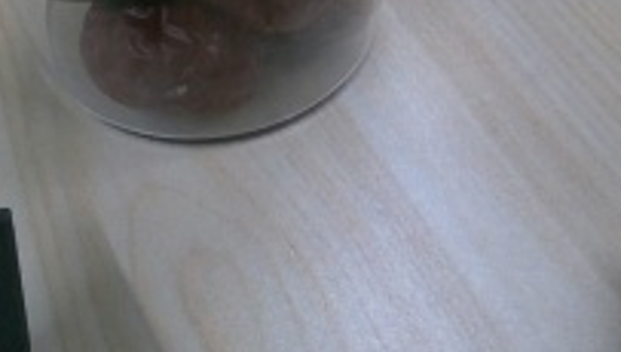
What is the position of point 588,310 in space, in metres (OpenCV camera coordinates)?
(0.041, 0.020, 0.100)

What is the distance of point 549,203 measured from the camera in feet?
0.354

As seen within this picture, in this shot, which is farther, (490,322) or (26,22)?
(26,22)

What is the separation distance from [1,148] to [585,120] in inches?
3.91

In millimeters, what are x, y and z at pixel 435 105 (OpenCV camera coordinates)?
(22, -12, 117)

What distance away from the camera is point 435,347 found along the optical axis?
96 mm

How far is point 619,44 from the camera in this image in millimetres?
124

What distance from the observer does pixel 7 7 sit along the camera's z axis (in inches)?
4.90

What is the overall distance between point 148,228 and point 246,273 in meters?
0.017

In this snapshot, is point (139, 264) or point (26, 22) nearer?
point (139, 264)

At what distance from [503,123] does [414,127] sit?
0.050 ft

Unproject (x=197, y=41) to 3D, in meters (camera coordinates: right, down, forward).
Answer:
(-0.016, -0.019, 0.094)

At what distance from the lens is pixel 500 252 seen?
104 millimetres

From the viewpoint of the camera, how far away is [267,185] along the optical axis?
0.354 ft

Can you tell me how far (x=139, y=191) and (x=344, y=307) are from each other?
3.8 centimetres

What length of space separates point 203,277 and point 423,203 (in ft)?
0.121

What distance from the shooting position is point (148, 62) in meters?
0.096

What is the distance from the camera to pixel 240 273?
3.95 inches

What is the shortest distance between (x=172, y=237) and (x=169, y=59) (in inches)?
1.07

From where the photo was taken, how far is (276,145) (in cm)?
11.1
